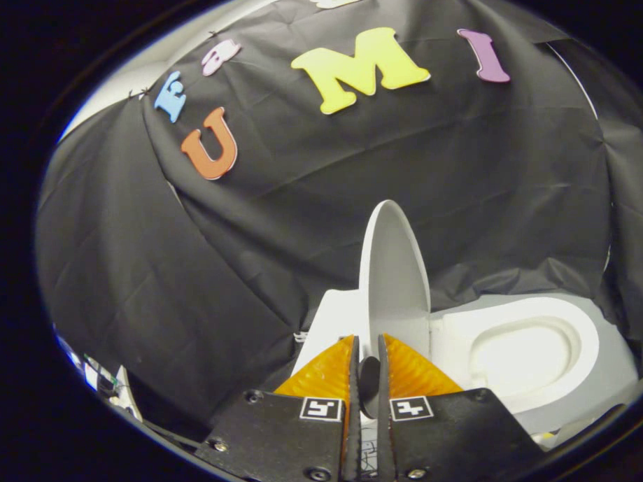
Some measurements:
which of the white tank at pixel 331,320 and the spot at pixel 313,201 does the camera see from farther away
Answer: The spot at pixel 313,201 lies farther out.
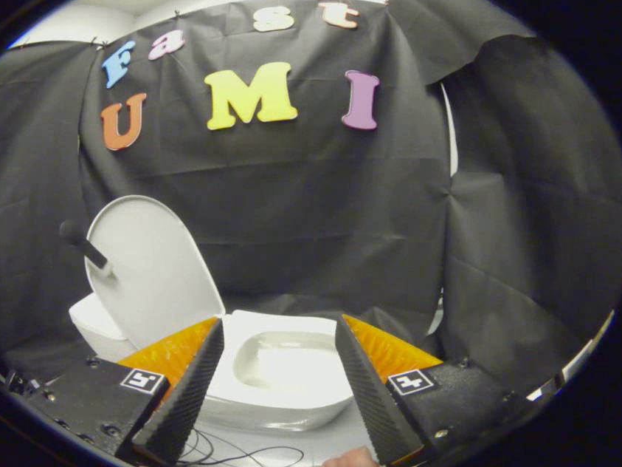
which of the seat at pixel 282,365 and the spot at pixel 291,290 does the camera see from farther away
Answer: The spot at pixel 291,290 lies farther out.
